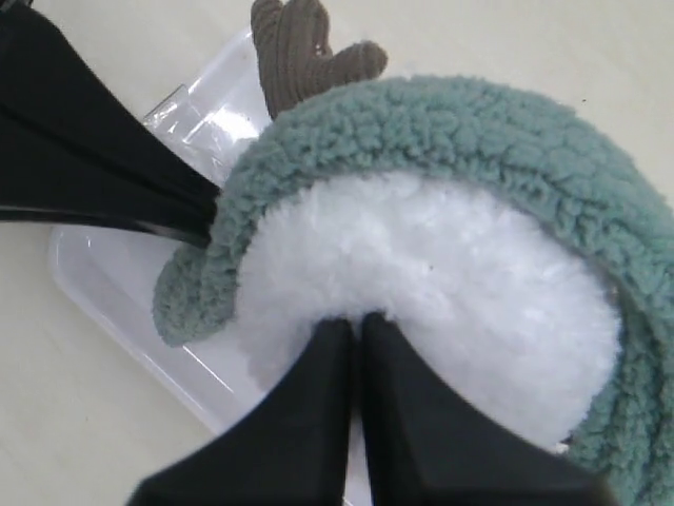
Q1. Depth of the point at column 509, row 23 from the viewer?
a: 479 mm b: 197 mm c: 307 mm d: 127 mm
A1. c

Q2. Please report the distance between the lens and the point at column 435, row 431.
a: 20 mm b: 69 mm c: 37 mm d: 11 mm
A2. b

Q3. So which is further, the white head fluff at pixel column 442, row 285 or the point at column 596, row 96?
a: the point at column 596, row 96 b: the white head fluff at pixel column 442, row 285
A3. a

